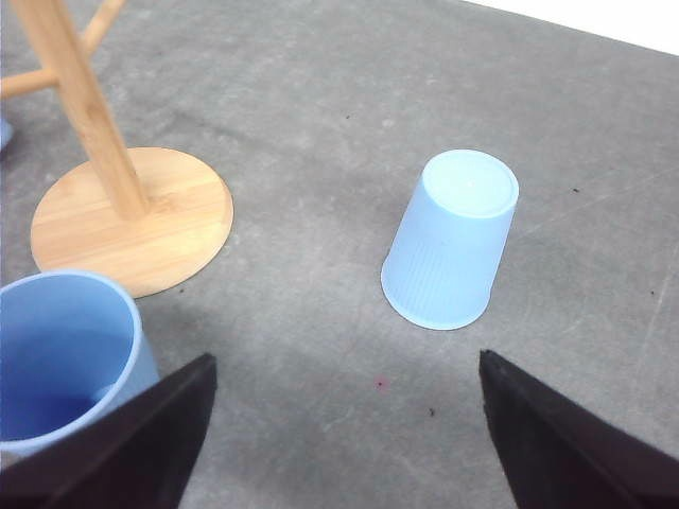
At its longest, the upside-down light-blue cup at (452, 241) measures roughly 126 millimetres.
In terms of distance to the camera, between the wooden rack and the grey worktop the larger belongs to the grey worktop.
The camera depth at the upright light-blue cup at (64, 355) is 264 millimetres.
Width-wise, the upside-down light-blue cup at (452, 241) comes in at 67 millimetres.
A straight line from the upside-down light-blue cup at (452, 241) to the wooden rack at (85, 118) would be 230 millimetres long.
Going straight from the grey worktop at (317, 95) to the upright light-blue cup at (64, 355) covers 341 millimetres.
